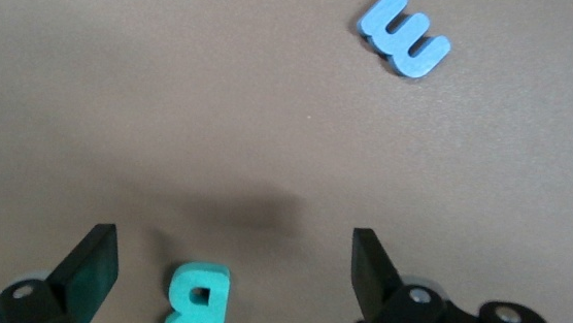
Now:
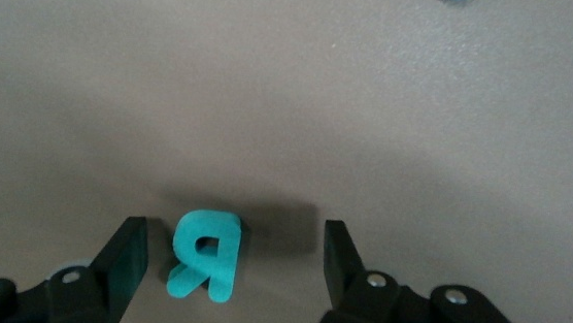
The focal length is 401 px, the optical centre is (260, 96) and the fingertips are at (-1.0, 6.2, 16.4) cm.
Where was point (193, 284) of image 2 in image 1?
out of view
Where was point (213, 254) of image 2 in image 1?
[205, 303]
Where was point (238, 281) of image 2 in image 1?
out of view
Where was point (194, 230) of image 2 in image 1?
[188, 281]
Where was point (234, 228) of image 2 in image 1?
[224, 279]
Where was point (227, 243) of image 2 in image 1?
[217, 292]
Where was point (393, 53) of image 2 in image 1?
[362, 121]
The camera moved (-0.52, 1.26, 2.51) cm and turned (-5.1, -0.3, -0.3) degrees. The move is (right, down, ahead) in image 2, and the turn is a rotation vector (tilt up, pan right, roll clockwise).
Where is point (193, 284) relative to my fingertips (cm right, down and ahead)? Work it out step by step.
Match in image 1: out of view, so can't triangulate
Depth ≈ 15.2 cm
Right of the camera = (x − centre x) × depth ÷ focal length = (193 − 260) × 15.2 ÷ 401 = -2.5 cm
Down from the camera = (y − centre y) × depth ÷ focal length = (284 − 96) × 15.2 ÷ 401 = 7.1 cm
From the fingertips = (right, down, depth) − fingertips = (-2.5, 7.1, 15.2) − (-1.0, 6.2, 16.4) = (-1.5, 0.9, -1.2) cm
If I closed now, would that point be between the fingertips? yes
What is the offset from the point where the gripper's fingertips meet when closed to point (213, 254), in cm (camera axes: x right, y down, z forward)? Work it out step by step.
Match in image 1: (205, 303)
Lens distortion: small
Corrected for the turn = (205, 303) rotated by (5.1, 0.3, 0.3) degrees = (208, 259)
Shift in x = 208 − 213 = -5 px, too small to triangulate
Depth ≈ 15.1 cm
Right of the camera = (x − centre x) × depth ÷ focal length = (213 − 260) × 15.1 ÷ 401 = -1.8 cm
Down from the camera = (y − centre y) × depth ÷ focal length = (254 − 96) × 15.1 ÷ 401 = 5.9 cm
From the fingertips = (right, down, depth) − fingertips = (-1.8, 5.9, 15.1) − (-1.0, 6.2, 16.4) = (-0.8, -0.3, -1.3) cm
If I closed now, would that point be between the fingertips? yes
